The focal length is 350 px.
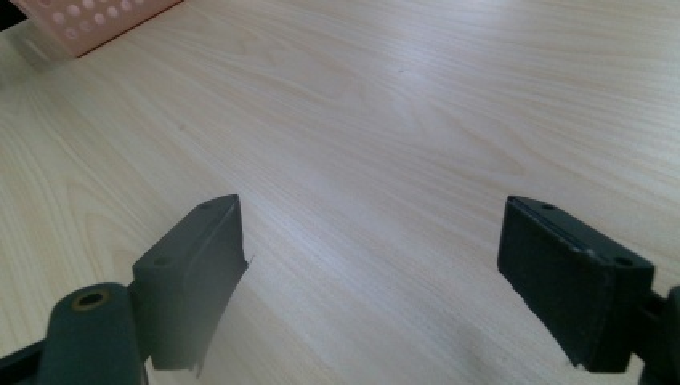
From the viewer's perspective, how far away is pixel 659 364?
6.1 centimetres

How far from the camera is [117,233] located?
0.659 ft

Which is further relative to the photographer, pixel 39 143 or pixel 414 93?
pixel 39 143

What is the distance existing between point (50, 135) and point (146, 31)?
155 mm

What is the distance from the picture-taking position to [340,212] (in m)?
0.182

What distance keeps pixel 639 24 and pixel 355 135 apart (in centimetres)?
20.5

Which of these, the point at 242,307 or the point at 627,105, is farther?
the point at 627,105

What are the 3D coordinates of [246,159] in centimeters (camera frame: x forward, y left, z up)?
(21.9, 5.8, 2.0)

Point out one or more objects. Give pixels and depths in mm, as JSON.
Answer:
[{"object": "basket", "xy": [87, 24], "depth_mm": 345}]

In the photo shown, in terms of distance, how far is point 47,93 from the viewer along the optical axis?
323 mm

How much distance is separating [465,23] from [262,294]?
0.247m

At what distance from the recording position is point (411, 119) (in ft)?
0.703

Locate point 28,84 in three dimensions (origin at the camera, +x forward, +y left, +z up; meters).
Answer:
(0.341, 0.307, 0.106)

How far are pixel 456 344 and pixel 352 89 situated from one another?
17.3 cm

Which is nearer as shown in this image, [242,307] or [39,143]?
[242,307]

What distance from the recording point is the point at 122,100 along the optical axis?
28.9cm

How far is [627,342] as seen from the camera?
68 mm

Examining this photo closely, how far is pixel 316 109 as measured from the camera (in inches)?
9.29
